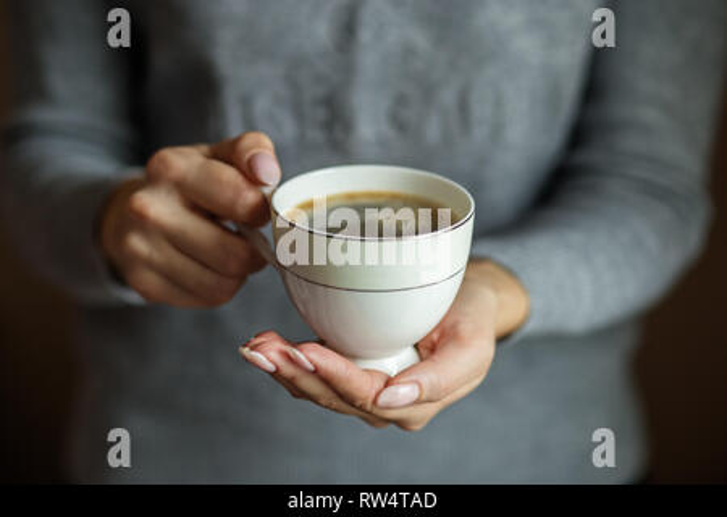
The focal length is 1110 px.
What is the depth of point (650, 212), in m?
0.647
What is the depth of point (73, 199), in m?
0.628
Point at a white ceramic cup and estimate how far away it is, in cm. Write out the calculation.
Location: (362, 285)
Endpoints: (278, 188), (438, 322)
Span in the image = √((438 - 278)² + (322 - 188)²) = 209 px
Physical span ≈ 8.8 cm
Depth = focal length · physical span / span in the image = 1110 · 8.8 / 209 = 46.7 cm
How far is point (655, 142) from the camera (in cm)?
66.2
